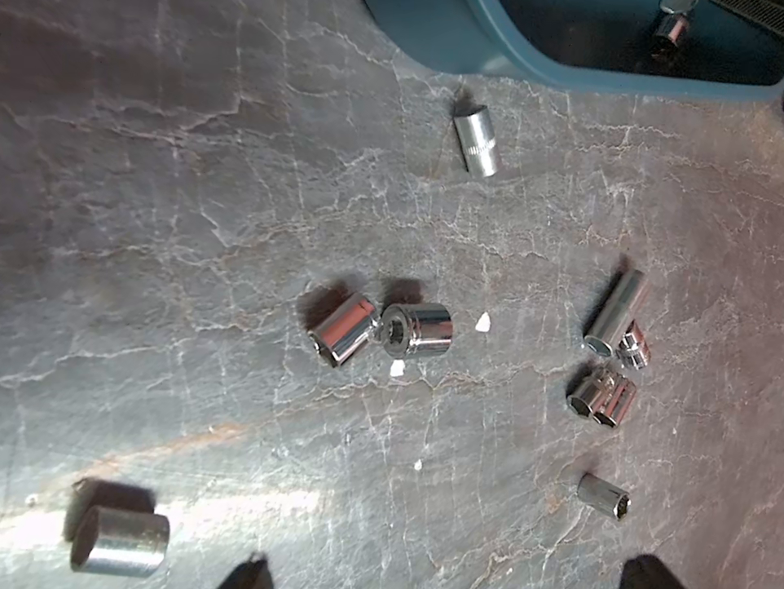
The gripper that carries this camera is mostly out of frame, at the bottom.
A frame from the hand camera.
Depth-wise, along the approach, the short socket near (347,329) lies in front of the fingers by 9.3 cm.
The Euclidean distance from the gripper fingertips to the long silver socket near (119,540) is 10.2 cm.
The lateral move that lines the hand up with the short socket near (347,329) is 3.3 cm to the left.
